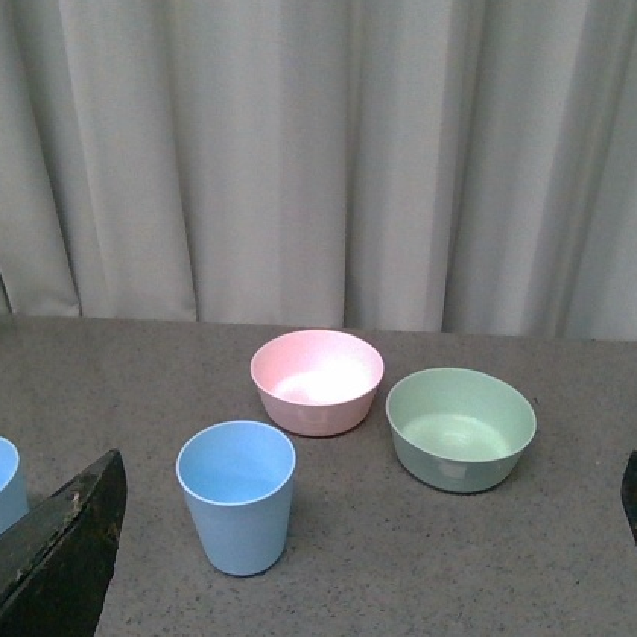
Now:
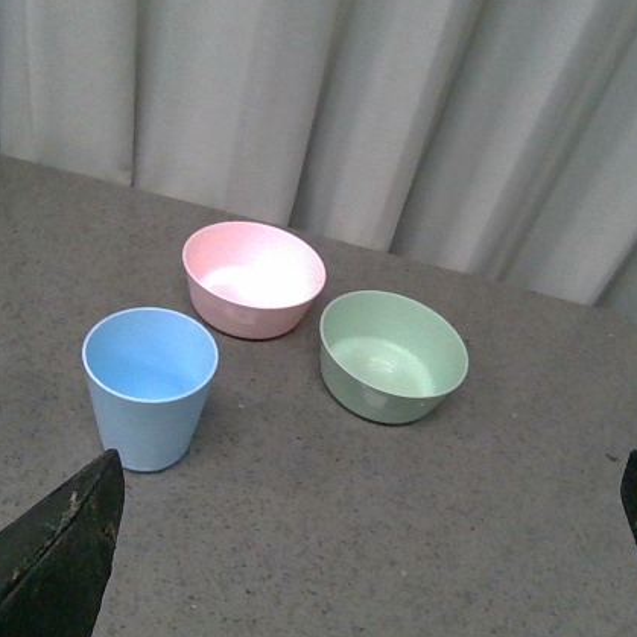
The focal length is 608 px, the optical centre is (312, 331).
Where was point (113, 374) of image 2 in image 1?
[206, 486]
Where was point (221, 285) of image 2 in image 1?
[290, 391]
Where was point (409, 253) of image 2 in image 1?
[461, 328]
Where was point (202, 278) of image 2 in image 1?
[273, 389]
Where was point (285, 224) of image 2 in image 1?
[339, 325]
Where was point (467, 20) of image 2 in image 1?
[461, 114]
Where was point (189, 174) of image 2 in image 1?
[245, 299]
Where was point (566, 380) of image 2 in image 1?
out of view
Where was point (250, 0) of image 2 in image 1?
[270, 144]
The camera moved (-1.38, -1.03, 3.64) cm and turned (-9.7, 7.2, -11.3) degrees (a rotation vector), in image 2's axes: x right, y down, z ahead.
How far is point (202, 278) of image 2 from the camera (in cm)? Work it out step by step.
In image 1: (273, 389)
Lens distortion: small
With the camera's turn undone = (273, 389) rotated by (9.7, -7.2, 11.3) degrees = (195, 270)
Disparity in y = 270 - 278 = -8 px, too small to triangulate
Depth by eye ~ 53.8 cm
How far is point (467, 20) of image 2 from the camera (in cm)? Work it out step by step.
In image 1: (461, 114)
Lens distortion: small
With the camera's turn undone = (461, 114) rotated by (9.7, -7.2, 11.3) degrees = (442, 27)
Disparity in x = 442 - 467 = -25 px
Pixels from centre = 442 - 312 = 130 px
Depth = (focal length * move right - pixels from centre * move ahead) / disparity = (608 * (-1.38) - 130 * 3.64) / (-25) = (-839.04 - 473.2) / (-25) = -1312.24 / (-25) = 52.5 cm
